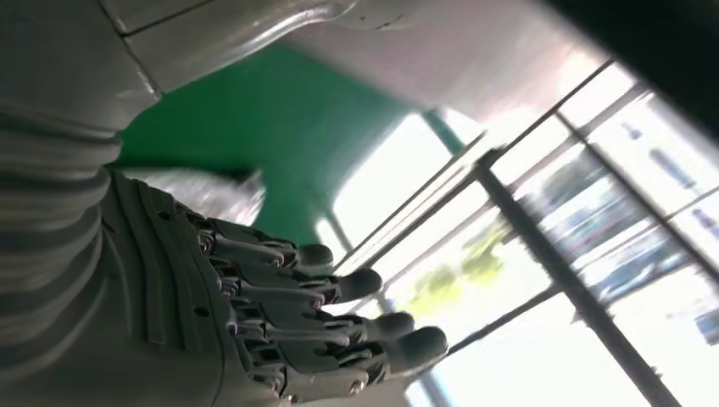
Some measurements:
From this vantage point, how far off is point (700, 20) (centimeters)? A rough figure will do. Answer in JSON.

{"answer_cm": 25}

